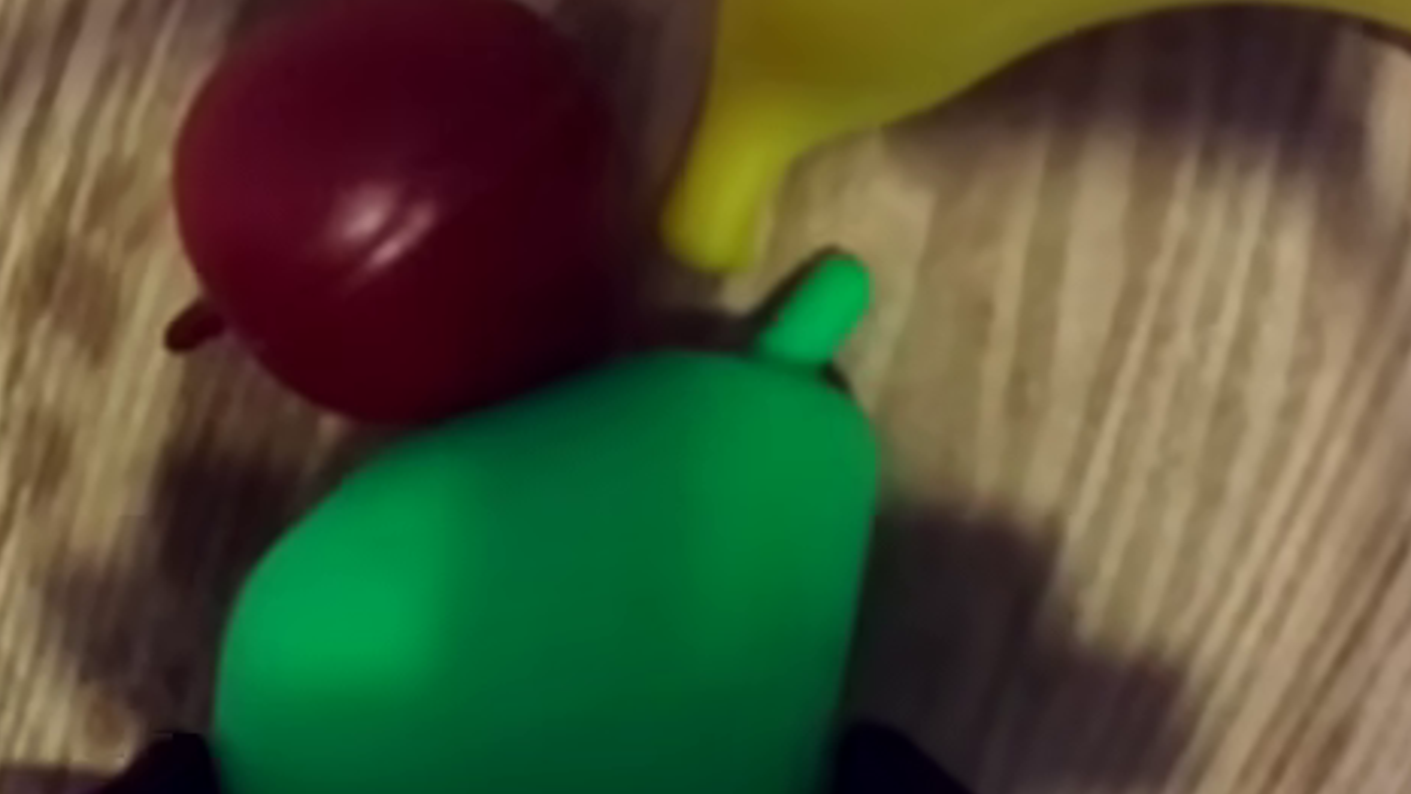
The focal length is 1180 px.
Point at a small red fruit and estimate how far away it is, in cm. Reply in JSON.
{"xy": [395, 189], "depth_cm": 10.7}
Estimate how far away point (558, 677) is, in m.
0.111
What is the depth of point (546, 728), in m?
0.112
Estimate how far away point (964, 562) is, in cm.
14.7
